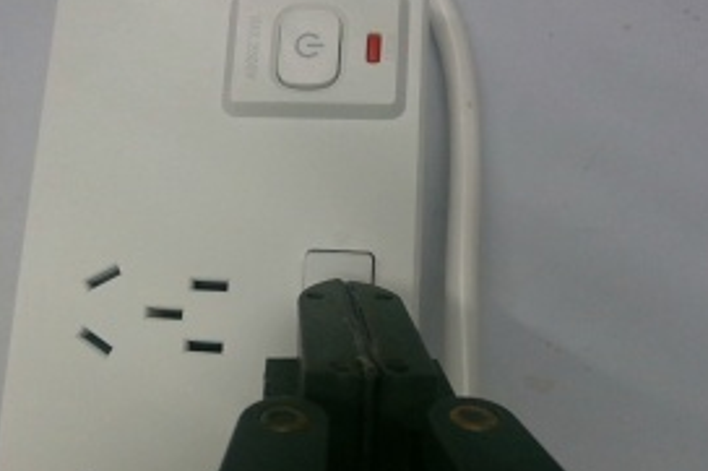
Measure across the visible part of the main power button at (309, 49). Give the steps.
Physical span ≈ 1.3 cm
Endpoints: (279, 49), (339, 49)
Apparent span = 339 - 279 = 60 px
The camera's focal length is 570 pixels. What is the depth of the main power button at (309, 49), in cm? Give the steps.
Distance from the camera = focal length * physical span / apparent span = 570 * 1.3 / 60 = 12.3 cm
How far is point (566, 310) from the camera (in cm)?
13.2
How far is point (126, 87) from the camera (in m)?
0.126
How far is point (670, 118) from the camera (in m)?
0.136
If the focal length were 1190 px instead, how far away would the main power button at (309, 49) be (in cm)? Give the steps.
Distance from the camera = focal length * physical span / apparent span = 1190 * 1.3 / 60 = 25.8 cm
